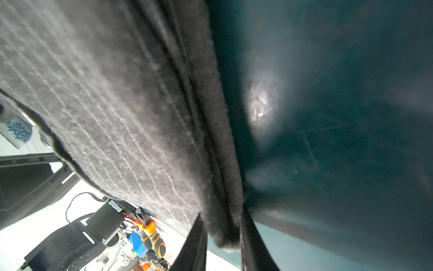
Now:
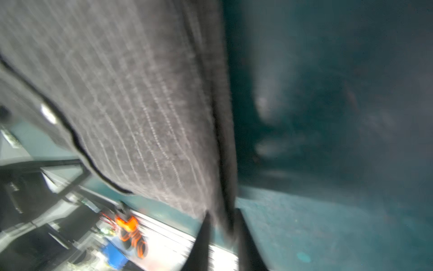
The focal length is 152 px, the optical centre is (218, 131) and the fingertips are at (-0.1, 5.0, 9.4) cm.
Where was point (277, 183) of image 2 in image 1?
[290, 228]
